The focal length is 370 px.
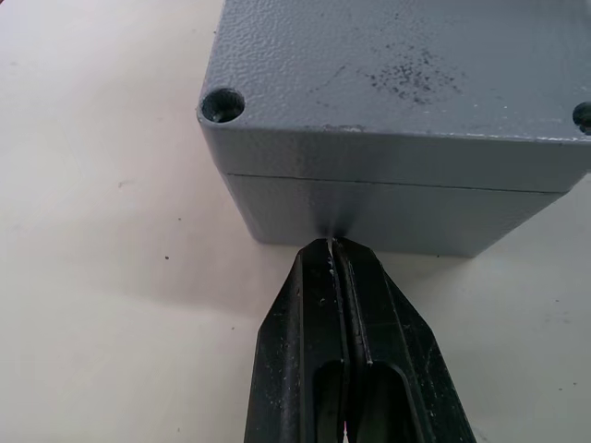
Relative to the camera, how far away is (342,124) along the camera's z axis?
5.7 centimetres

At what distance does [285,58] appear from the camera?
0.06 meters

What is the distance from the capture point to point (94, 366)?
0.10 meters

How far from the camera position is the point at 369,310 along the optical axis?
0.213ft

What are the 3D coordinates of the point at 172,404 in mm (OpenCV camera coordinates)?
(-33, 49, 96)

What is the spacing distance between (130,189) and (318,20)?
8.7 cm

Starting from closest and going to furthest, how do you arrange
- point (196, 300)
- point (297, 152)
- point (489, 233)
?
point (297, 152) → point (489, 233) → point (196, 300)

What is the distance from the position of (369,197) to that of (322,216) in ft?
0.05

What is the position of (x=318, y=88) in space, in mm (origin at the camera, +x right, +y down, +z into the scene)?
(4, -22, 60)

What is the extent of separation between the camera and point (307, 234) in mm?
96

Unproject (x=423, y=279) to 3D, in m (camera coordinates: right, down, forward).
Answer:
(0.036, 0.016, 0.104)

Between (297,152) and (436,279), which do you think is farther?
(436,279)

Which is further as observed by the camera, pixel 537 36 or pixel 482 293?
pixel 482 293

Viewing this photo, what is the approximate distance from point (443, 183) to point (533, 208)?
2.1cm

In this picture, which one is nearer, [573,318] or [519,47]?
[519,47]

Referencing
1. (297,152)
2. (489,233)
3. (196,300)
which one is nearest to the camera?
(297,152)

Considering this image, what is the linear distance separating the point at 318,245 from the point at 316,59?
0.140ft

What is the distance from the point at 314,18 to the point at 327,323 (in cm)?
5.6

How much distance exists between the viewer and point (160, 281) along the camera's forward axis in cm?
11.0

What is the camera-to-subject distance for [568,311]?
3.95 inches

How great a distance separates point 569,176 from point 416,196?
1.03 inches

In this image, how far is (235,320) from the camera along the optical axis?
0.10m

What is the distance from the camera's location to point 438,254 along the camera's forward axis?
104 millimetres
